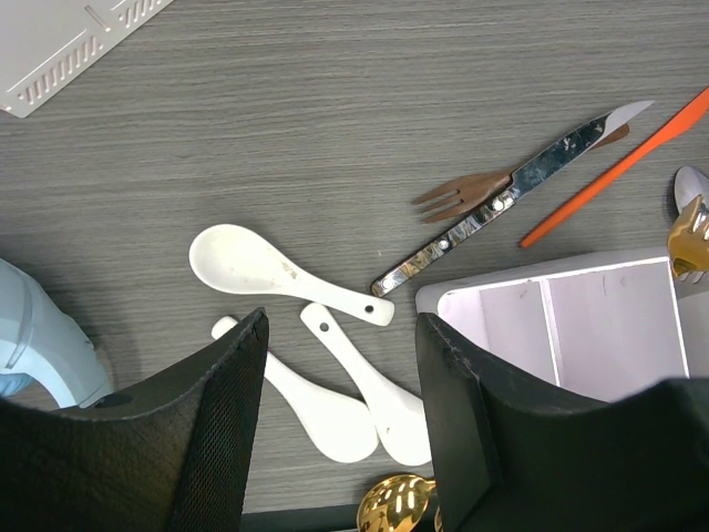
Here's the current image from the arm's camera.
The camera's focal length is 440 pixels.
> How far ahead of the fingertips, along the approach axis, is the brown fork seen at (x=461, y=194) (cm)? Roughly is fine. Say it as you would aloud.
Fifteen centimetres
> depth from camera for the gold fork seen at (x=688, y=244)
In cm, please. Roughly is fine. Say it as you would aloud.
Eighteen centimetres
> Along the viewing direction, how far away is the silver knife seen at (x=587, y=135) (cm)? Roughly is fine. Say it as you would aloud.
Thirty centimetres
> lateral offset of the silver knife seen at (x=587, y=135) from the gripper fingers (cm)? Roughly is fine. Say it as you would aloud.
Right: sixteen centimetres
